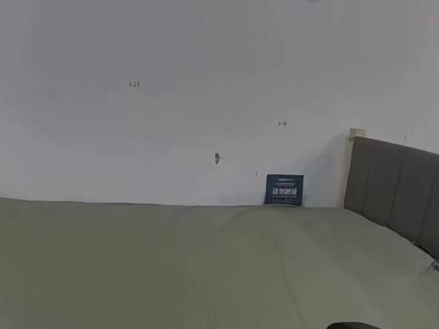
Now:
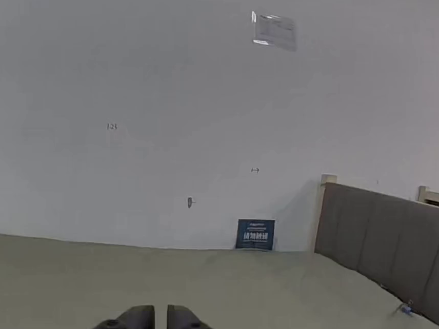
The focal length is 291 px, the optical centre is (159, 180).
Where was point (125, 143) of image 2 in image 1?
[149, 100]
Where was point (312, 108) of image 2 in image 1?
[338, 61]
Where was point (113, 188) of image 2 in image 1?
[138, 147]
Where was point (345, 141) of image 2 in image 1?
[372, 96]
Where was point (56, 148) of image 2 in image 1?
[78, 110]
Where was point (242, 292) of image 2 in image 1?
[274, 248]
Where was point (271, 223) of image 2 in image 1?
[299, 178]
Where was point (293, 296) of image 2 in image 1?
[325, 251]
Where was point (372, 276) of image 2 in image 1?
[403, 233]
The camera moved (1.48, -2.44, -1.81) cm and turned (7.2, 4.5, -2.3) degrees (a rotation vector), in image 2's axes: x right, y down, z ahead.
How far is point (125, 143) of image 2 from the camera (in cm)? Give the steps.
In image 1: (149, 100)
Lens distortion: small
With the camera's turn undone = (149, 100) rotated by (-7.2, -4.5, 2.3) degrees = (129, 137)
Disparity in y = 137 - 143 = -6 px, too small to triangulate
Estimated depth ~ 113.2 cm
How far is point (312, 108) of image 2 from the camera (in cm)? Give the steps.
In image 1: (338, 61)
Lens distortion: too large to triangulate
Estimated depth ~ 117.8 cm
